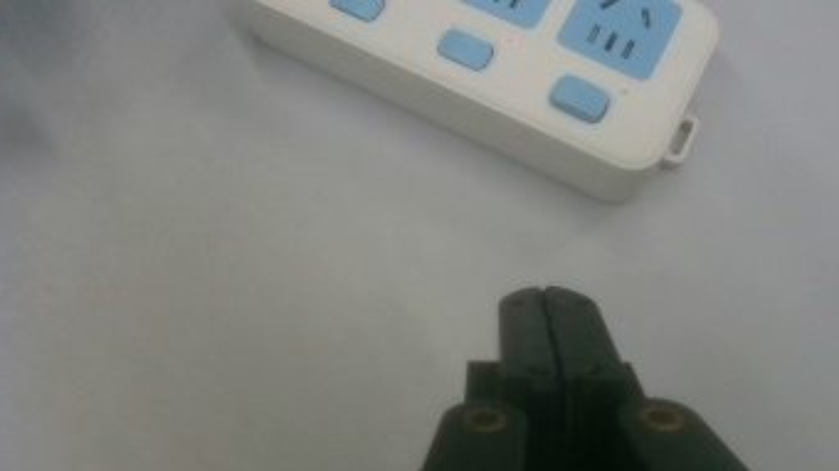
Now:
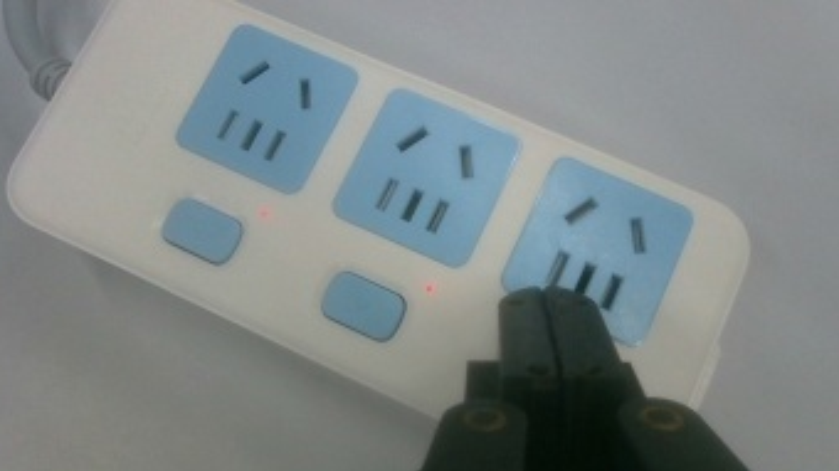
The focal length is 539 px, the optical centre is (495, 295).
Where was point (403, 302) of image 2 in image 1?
[492, 48]
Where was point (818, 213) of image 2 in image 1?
[768, 51]
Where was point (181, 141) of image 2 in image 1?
out of view
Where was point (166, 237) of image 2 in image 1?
[332, 3]
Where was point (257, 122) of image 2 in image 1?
out of view
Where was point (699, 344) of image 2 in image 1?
[685, 83]
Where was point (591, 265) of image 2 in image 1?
[615, 33]
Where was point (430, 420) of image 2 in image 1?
[493, 166]
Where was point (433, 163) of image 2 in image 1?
out of view
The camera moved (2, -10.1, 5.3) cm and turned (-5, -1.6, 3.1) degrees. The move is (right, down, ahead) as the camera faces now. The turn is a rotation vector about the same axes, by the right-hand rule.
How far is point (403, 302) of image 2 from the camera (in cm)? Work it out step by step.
Same point in image 1: (492, 48)
Lens distortion: small
Without the rotation = (492, 48) rotated by (5, 1.6, -3.1) degrees = (492, -11)
Disparity in y = -11 - 302 = -313 px
Pixels from centre = -11 - 295 = -306 px
Depth = (focal length * move down - pixels from centre * move ahead) / disparity = (539 * (-10.1) - (-306) * 5.3) / (-313) = (-5443.9 - (-1621.8)) / (-313) = -3822.1 / (-313) = 12.2 cm
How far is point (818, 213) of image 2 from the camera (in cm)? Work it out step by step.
Same point in image 1: (768, 51)
Lens distortion: small
Without the rotation = (768, 51) rotated by (5, 1.6, -3.1) degrees = (785, -28)
Disparity in y = -28 - 213 = -241 px
Pixels from centre = -28 - 295 = -323 px
Depth = (focal length * move down - pixels from centre * move ahead) / disparity = (539 * (-10.1) - (-323) * 5.3) / (-241) = (-5443.9 - (-1711.9)) / (-241) = -3732 / (-241) = 15.5 cm
